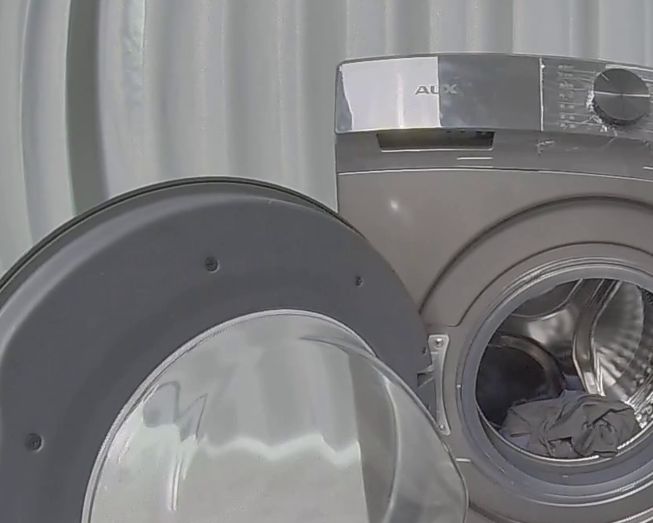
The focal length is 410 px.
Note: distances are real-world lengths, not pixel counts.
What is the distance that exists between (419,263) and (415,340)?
96 mm

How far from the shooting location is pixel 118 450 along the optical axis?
0.653 feet

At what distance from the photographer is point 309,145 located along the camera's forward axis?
1.057 meters

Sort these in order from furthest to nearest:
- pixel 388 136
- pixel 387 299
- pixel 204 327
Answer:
pixel 388 136 > pixel 387 299 > pixel 204 327

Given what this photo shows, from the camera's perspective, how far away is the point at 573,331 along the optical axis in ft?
2.119

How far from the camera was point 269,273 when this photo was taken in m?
0.275

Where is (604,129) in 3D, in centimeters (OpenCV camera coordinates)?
(26.2, -15.1, 35.9)

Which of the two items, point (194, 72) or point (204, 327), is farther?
point (194, 72)

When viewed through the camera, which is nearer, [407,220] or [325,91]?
[407,220]

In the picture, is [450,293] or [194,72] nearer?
[450,293]

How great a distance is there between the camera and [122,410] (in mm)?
206

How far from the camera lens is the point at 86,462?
188 millimetres

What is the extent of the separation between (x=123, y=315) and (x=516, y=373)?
0.733 m

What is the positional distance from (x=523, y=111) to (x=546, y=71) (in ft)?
0.176

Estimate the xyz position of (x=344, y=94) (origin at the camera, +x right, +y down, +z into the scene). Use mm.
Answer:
(13, -179, 455)

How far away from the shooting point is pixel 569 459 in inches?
18.57

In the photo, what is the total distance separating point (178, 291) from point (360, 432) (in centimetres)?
18.6

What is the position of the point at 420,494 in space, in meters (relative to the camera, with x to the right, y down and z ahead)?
(0.077, 0.206, 0.321)

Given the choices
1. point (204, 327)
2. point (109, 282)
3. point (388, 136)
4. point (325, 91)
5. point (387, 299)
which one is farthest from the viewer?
point (325, 91)

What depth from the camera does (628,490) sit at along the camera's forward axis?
1.252ft

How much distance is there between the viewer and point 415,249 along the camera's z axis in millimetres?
454

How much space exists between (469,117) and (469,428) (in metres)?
0.359

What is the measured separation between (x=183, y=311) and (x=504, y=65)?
0.381 m
